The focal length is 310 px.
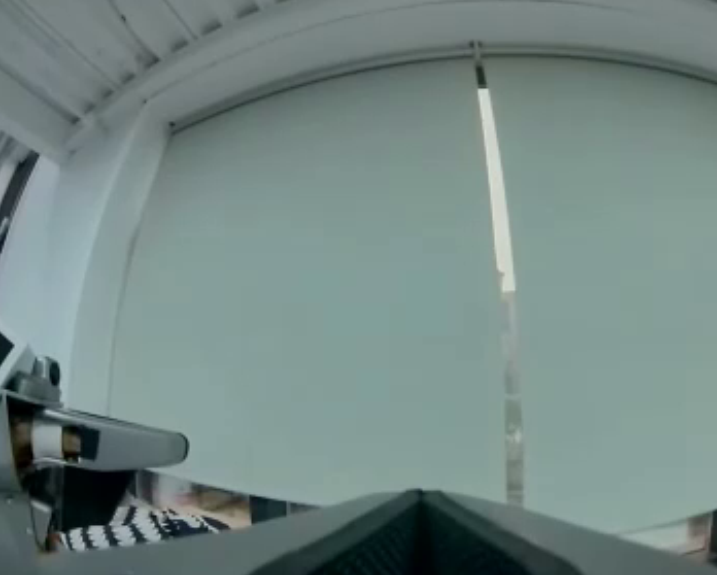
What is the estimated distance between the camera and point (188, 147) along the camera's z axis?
1663 millimetres

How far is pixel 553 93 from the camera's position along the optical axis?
103.4cm

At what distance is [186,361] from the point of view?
116.6cm

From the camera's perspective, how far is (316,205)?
1.180 m

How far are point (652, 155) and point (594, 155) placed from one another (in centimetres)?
25.4

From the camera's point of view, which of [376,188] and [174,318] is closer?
[376,188]

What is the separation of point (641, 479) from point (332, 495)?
3.016 ft

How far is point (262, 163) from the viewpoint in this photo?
1369 mm

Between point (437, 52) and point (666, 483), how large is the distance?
6.247 ft

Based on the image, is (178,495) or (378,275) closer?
(378,275)

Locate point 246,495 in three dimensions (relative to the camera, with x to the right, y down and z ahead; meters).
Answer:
(-0.430, 0.713, 0.950)

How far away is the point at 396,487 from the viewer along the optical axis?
76.3 centimetres

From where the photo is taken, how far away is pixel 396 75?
1318 millimetres

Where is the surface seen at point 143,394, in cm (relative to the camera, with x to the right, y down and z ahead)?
(-95.0, 42.2, 120.8)

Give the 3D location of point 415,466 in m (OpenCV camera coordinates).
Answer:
(0.145, 0.500, 0.764)

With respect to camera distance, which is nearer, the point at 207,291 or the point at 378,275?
the point at 378,275

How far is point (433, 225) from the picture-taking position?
0.991m

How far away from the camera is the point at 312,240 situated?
113.1 centimetres

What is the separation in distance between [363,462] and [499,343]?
0.531m

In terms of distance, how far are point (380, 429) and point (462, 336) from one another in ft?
1.192

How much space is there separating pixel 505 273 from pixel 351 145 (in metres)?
0.797
